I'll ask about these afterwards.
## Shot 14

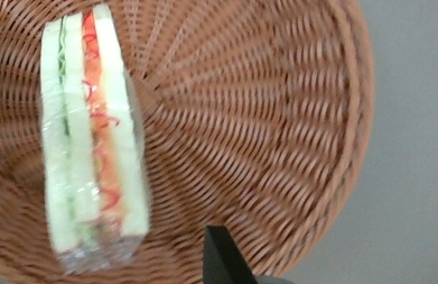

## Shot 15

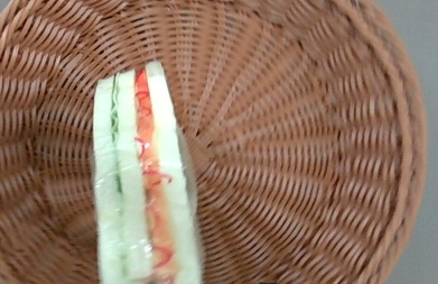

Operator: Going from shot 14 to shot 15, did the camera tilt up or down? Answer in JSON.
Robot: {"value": "up"}
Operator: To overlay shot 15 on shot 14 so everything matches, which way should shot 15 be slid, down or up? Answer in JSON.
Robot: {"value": "up"}
